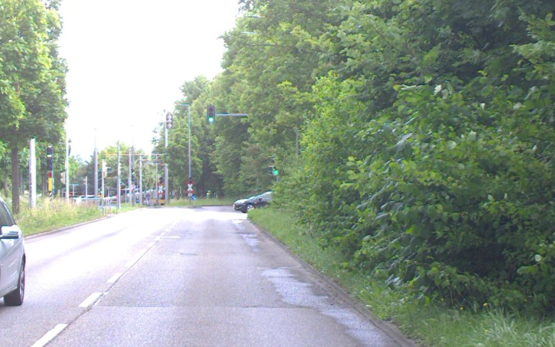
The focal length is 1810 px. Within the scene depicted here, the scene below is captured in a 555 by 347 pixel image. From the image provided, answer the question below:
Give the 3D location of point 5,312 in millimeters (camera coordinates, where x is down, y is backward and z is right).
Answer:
(1598, -20841, -3149)

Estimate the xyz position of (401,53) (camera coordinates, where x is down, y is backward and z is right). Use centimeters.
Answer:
(-147, -2244, 153)

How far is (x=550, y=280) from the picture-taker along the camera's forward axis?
54.2 feet

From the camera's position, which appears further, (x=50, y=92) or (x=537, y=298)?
(x=50, y=92)

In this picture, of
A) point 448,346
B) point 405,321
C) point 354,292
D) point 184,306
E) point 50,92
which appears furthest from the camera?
point 50,92

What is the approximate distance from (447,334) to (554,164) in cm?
327

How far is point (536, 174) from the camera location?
16.2m

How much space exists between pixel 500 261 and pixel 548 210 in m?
1.86

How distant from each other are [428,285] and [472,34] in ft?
16.1

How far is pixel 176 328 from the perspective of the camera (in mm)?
19592

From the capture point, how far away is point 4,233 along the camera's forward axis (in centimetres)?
2150

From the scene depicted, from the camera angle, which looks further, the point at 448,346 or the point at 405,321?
the point at 405,321

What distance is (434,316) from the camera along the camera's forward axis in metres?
17.8

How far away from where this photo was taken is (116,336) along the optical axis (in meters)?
18.7

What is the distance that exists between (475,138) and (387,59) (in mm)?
5274

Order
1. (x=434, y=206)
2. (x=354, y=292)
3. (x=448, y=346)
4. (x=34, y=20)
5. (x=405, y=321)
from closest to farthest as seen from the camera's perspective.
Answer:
(x=448, y=346) → (x=434, y=206) → (x=405, y=321) → (x=354, y=292) → (x=34, y=20)

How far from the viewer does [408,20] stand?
2627 centimetres

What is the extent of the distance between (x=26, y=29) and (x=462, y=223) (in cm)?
3306

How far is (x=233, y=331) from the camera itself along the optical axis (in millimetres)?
19402

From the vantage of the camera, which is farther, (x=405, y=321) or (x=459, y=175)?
(x=405, y=321)

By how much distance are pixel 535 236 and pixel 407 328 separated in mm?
2282

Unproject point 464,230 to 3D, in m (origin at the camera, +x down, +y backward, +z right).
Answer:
(0.53, -17.20, 1.77)

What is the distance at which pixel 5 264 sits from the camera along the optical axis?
20.7 metres
